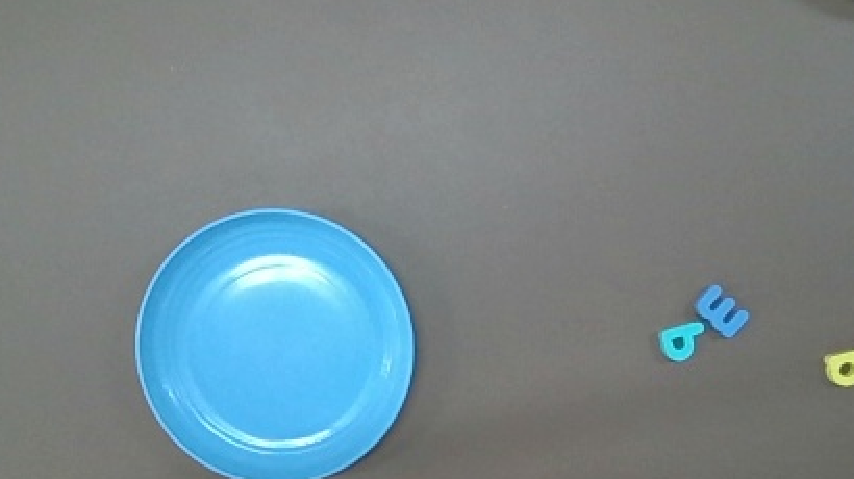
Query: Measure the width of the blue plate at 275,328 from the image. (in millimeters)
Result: Looks like 196 mm.
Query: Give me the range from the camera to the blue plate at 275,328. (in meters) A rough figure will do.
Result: 0.59 m or so.
